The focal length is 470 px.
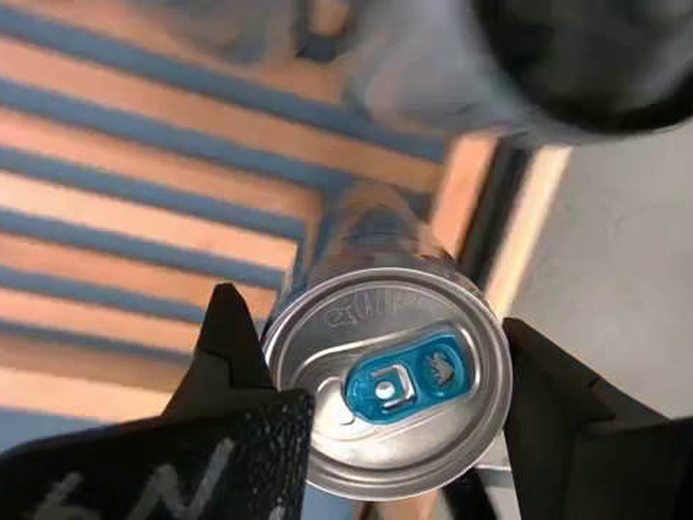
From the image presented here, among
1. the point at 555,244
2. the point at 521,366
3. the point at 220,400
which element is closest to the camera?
the point at 220,400

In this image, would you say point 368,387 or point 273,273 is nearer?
point 368,387

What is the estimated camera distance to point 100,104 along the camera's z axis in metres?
0.188

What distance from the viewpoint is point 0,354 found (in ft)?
0.689

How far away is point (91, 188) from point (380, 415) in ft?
0.530

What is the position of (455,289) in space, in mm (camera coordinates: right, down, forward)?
(22, 6, 94)

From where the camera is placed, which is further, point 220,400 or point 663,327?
point 663,327

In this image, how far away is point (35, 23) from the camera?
0.583ft

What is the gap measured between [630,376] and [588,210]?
486 millimetres

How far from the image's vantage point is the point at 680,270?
1.124 metres

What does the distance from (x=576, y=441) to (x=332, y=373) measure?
4.8cm

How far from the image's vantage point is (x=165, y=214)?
20.3 cm

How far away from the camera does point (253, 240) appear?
0.688ft

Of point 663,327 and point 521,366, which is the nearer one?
point 521,366

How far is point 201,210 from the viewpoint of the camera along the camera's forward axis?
205 millimetres

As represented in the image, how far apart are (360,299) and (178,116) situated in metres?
0.136

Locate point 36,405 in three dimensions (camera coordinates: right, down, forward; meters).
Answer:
(-0.132, 0.062, 0.207)

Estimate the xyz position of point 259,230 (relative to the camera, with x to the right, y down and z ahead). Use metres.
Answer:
(-0.038, -0.013, 0.209)

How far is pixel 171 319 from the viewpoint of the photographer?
0.216 metres

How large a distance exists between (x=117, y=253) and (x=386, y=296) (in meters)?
0.154

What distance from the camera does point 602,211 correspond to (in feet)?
3.478

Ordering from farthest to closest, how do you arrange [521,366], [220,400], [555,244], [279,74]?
[555,244] > [279,74] > [521,366] > [220,400]

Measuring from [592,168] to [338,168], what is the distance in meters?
1.013
